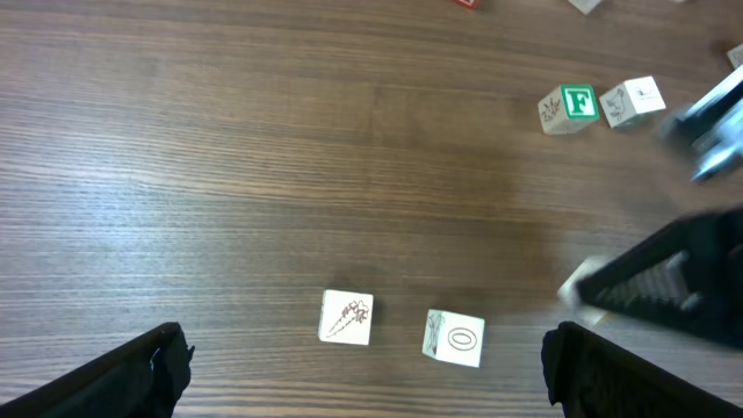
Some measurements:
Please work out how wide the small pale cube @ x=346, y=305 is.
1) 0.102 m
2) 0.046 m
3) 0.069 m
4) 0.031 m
4) 0.031 m
